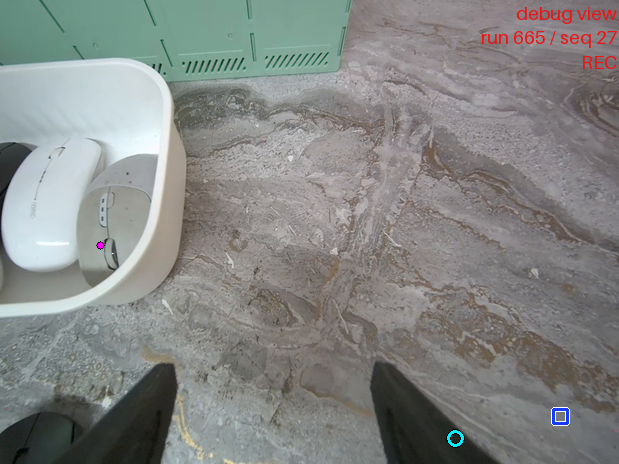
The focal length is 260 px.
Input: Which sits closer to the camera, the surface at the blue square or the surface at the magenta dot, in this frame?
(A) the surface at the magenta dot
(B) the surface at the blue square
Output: (A)
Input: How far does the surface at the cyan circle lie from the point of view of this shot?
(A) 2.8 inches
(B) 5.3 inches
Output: (A)
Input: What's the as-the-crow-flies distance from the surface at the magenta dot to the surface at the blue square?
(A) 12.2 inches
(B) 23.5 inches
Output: (A)
